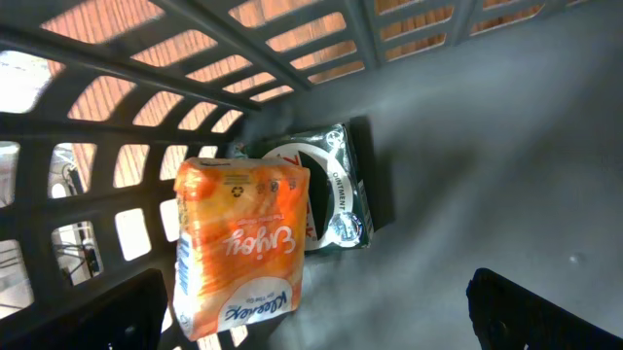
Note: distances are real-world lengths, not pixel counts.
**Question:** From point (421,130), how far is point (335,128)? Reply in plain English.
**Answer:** Point (335,128) lies at a distance from point (421,130) of about 5.1 cm.

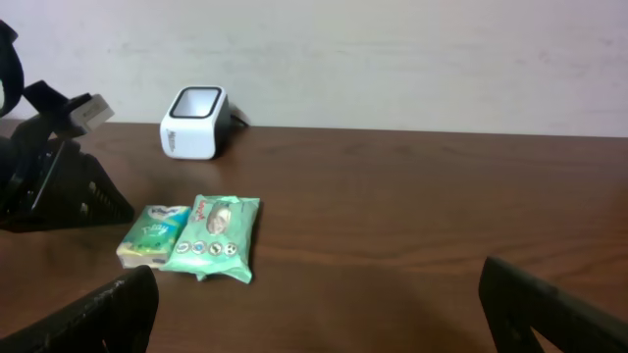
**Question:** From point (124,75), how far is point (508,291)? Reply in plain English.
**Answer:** Point (508,291) lies at a distance from point (124,75) of about 67.7 cm.

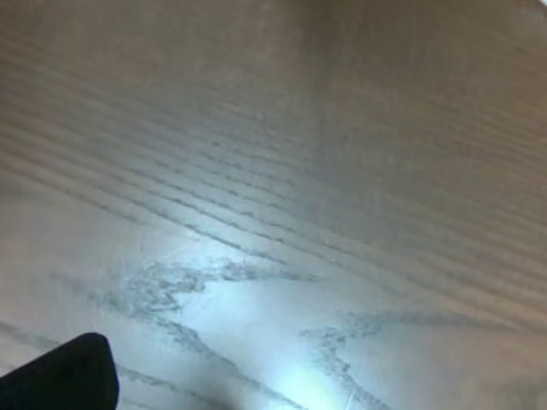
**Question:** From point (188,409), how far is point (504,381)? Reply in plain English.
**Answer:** Point (504,381) lies at a distance from point (188,409) of about 16.7 cm.

